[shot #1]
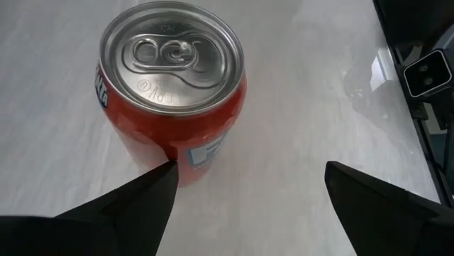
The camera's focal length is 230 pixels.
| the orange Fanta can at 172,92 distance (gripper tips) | 5.3cm |
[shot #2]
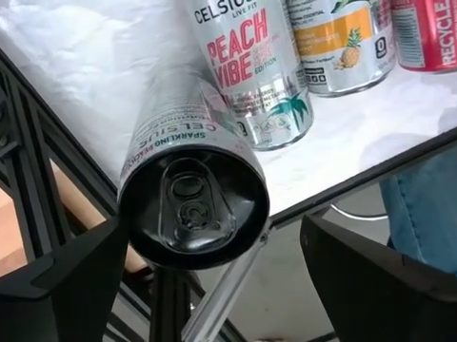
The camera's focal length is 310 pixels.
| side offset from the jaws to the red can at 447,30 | Right by 14.6cm |
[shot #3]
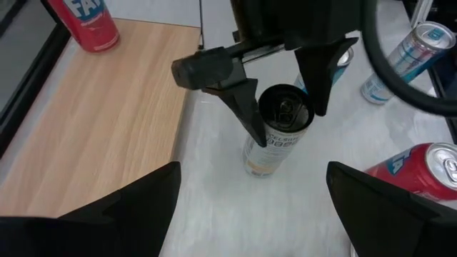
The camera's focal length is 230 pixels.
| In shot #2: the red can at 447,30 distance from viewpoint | 18.1cm |
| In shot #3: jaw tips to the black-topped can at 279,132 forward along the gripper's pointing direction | 9.7cm |
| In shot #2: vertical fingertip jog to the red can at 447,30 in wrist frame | Up by 7.4cm |
